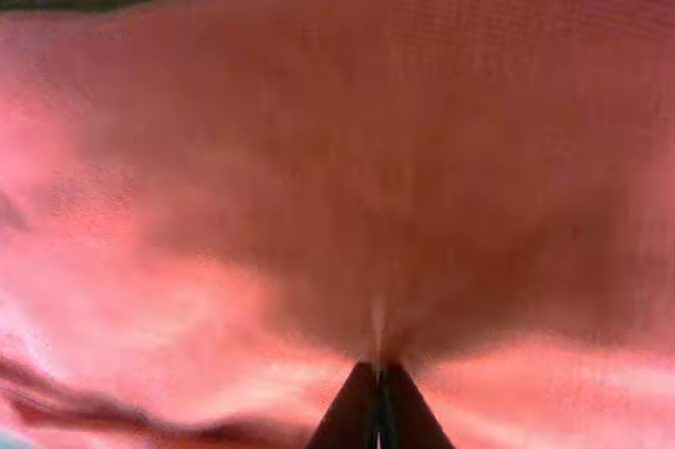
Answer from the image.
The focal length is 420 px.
Distance from the fingertips to the red fabric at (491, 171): fifty-four millimetres.
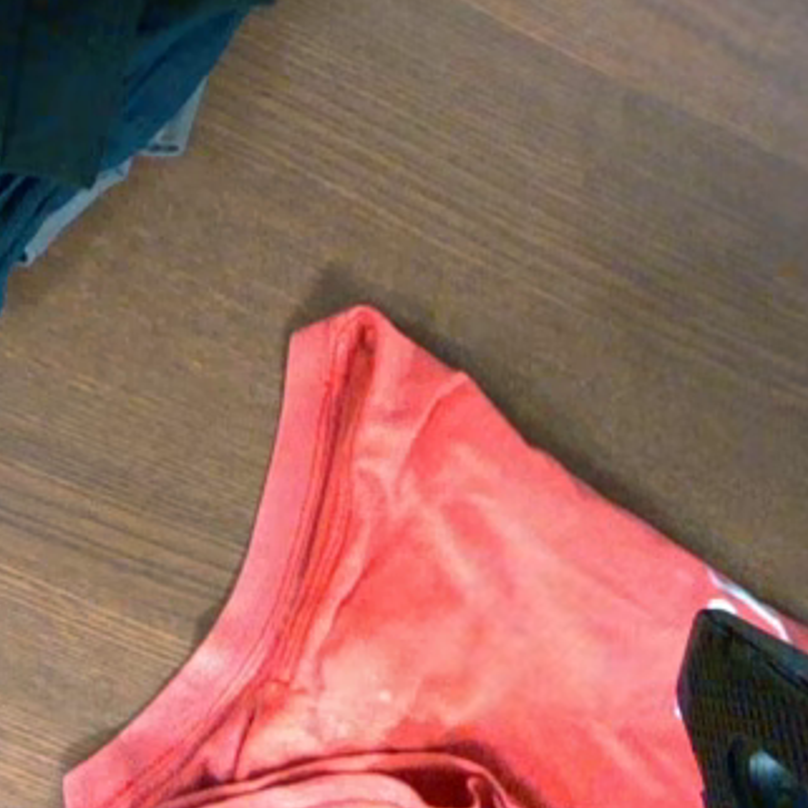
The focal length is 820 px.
Distance from the fingertips to the red fabric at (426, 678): two hundred twenty-five millimetres.
